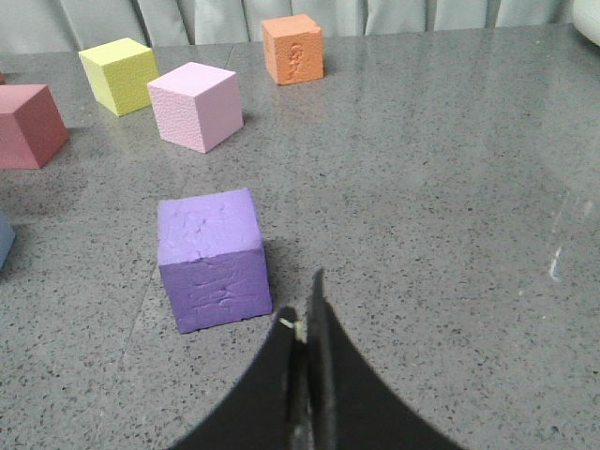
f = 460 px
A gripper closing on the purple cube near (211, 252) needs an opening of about 5.8 cm.
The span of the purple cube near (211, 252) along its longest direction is 8.1 cm.
